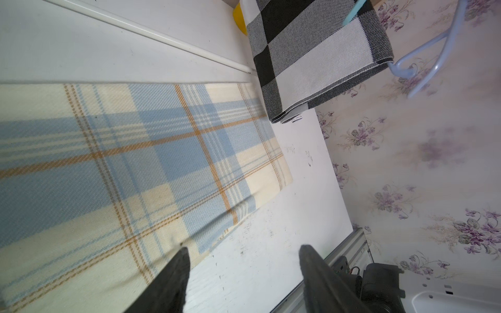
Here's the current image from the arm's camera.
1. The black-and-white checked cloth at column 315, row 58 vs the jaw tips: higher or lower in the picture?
Higher
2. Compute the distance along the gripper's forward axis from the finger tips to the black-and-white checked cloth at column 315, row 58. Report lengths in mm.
322
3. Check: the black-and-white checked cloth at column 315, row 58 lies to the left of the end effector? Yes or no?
No
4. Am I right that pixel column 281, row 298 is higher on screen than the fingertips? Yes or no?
No
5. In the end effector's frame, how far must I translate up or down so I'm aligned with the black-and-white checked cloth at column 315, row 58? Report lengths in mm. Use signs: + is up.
90
